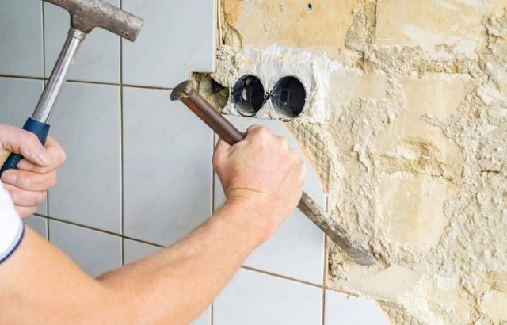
Input: Estimate depth: the white ceramic tile located at 294,232.
Output: Estimated at 1.22 m.
Input: what length is the white ceramic tile located at 294,232
Output: I'd say 0.24 m.
